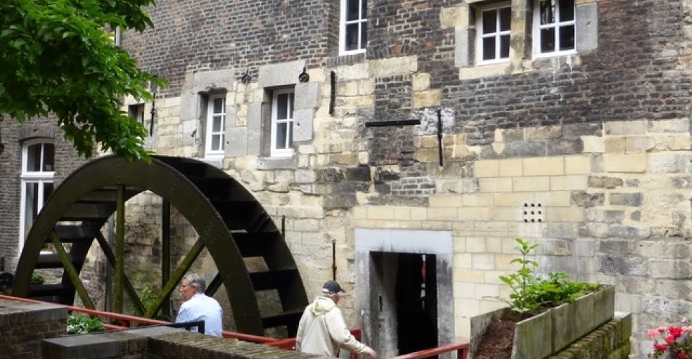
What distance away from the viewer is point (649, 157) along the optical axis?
24.1 feet

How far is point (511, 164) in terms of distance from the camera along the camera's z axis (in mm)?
8096

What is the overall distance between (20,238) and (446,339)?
8.63 meters

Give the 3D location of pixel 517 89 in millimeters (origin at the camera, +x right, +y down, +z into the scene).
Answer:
(1819, -953, 8149)

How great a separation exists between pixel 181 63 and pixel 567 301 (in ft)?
26.0

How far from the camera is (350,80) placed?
9318 millimetres

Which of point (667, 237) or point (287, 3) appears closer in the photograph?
point (667, 237)

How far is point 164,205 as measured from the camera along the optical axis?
10.3m

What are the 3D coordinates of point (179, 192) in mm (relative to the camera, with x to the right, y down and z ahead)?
(-2063, 157, 9257)

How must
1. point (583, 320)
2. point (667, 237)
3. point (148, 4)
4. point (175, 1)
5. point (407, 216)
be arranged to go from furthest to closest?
point (175, 1)
point (407, 216)
point (667, 237)
point (148, 4)
point (583, 320)

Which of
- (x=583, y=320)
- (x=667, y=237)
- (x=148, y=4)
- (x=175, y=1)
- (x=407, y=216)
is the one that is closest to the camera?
(x=583, y=320)

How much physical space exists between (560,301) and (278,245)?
17.9 feet

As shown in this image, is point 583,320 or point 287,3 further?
point 287,3

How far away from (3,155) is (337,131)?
24.8 ft

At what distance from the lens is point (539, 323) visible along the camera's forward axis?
12.3 ft

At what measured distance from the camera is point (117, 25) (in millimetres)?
5571

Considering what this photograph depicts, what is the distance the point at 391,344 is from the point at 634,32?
445cm

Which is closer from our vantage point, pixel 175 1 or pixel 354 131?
pixel 354 131

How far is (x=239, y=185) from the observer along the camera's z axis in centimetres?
984

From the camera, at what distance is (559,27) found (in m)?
8.15

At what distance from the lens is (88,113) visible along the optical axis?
5.16 metres

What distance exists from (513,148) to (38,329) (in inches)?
198

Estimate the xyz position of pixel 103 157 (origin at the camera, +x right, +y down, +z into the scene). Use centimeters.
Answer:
(-340, -32, 1043)
